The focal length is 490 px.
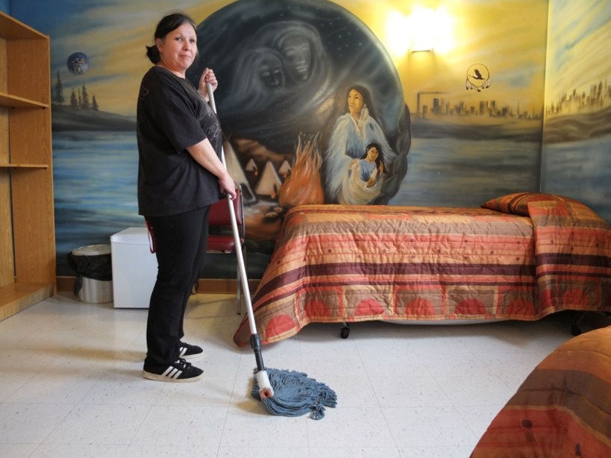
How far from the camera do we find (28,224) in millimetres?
3091

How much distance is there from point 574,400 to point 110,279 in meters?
2.63

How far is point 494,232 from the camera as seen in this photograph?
8.07 ft

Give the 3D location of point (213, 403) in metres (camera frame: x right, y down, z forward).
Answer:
(-0.32, 0.61, 1.69)

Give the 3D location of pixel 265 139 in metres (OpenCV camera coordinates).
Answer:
(-0.26, -0.59, 3.22)

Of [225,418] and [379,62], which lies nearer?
[225,418]

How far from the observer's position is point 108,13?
122 inches

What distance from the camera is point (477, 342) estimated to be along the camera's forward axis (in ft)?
7.70

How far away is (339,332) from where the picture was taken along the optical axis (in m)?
2.45

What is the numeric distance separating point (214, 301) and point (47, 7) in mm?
2141

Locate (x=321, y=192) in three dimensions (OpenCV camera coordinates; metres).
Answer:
(0.11, -0.25, 3.28)

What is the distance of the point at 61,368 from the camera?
1958mm

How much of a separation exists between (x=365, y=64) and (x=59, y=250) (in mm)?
2372

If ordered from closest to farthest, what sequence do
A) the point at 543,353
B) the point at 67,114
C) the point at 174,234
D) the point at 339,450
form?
1. the point at 339,450
2. the point at 174,234
3. the point at 543,353
4. the point at 67,114

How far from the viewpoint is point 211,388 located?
71.2 inches

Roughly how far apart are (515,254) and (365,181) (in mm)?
1146

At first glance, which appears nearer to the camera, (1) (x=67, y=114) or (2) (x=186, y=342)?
(2) (x=186, y=342)

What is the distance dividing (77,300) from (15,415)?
1.52 m

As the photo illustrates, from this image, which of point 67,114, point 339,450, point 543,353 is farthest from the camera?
point 67,114

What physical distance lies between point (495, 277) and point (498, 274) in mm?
24

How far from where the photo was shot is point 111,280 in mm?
2961

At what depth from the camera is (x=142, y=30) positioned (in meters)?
3.13

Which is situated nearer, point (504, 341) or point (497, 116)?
point (504, 341)
